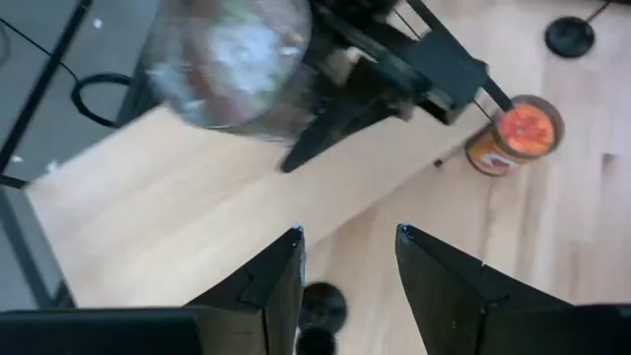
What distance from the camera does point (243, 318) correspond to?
0.160 ft

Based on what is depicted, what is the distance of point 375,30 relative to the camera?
163 mm

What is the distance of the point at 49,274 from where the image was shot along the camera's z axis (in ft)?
0.94

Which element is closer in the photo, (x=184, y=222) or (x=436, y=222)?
(x=184, y=222)

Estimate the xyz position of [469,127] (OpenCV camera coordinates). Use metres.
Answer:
(0.143, -0.050, 0.300)

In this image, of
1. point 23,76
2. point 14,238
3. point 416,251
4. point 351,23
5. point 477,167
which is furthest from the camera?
point 23,76

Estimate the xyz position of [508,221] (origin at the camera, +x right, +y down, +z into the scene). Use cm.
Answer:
(25.3, 5.4, 42.2)

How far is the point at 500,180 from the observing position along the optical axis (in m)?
0.43

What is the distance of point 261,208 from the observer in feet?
0.95

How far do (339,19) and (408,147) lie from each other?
0.16 meters

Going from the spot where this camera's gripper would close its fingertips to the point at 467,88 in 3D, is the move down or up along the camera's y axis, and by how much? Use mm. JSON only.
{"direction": "up", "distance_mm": 58}

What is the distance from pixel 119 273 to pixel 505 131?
0.42 metres

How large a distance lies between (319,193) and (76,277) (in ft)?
0.75

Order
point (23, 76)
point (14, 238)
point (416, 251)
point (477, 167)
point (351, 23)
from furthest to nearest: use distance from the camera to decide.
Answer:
point (23, 76)
point (477, 167)
point (14, 238)
point (351, 23)
point (416, 251)

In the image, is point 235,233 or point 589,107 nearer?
point 235,233

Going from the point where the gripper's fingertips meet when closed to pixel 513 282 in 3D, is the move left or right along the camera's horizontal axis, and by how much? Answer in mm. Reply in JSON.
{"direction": "right", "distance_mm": 30}

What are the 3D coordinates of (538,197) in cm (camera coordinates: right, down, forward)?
(29.9, 2.3, 42.8)

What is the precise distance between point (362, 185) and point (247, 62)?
0.17m

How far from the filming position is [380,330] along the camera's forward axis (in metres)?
0.40

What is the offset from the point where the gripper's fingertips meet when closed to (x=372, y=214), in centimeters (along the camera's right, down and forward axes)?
(6.3, 2.6, 32.0)

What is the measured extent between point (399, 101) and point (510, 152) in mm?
264

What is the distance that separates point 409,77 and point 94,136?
5.422ft

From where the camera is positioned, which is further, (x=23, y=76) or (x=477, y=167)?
(x=23, y=76)

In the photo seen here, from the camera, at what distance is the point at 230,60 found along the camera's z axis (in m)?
0.14

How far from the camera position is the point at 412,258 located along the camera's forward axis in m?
0.09

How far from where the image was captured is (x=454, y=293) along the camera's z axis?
0.07m

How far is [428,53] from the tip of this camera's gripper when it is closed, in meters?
0.09
